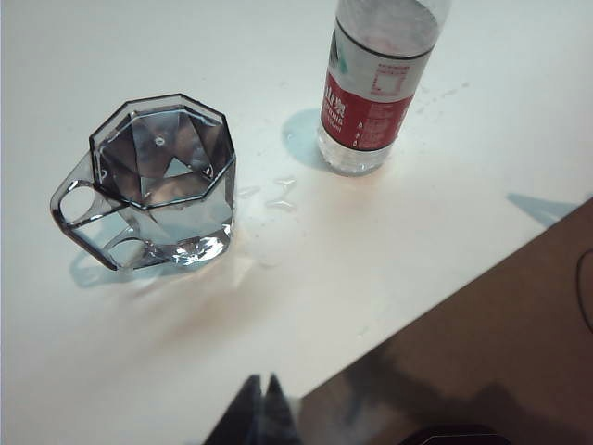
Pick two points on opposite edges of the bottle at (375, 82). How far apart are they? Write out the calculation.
Physical size ≈ 6.1 cm
Opposite edges: (327, 74), (414, 90)
Size in pixels = √((414 - 327)² + (90 - 74)²) = 88 px
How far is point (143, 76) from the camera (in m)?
0.400
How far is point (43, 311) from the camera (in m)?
0.292
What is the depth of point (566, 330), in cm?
110.6
